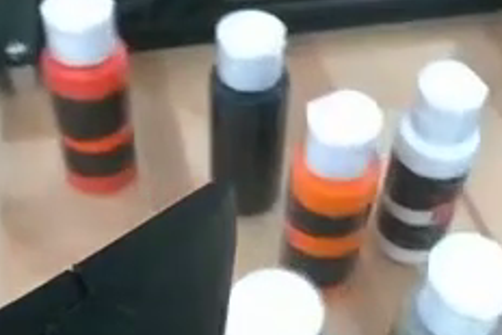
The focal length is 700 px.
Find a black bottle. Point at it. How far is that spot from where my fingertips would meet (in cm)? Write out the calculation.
Where the fingertips would meet: at (411, 211), depth ~ 11.0 cm
Black bottle: at (247, 72), depth ~ 27.5 cm
Forward = object depth - fingertip depth = 27.5 - 11.0 = 16.5 cm
Right of the fingertips ~ -4.9 cm
Down from the fingertips ~ -2.6 cm
Distance = sqrt(forward**2 + right**2 + down**2) = sqrt(16.5**2 + (-4.9)**2 + (-2.6)**2) = 17.4 cm
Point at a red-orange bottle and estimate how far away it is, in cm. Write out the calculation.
Position in the image: (85, 63)
Opposite edges: (49, 92), (125, 87)
Apparent size = sqrt((125 - 49)**2 + (92 - 87)**2) = 76 px
True size ~ 3.0 cm
Depth = focal length * true size / apparent size = 700 * 3.0 / 76 = 27.6 cm
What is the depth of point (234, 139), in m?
0.298
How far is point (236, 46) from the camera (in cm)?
27.1
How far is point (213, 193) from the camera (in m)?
0.098
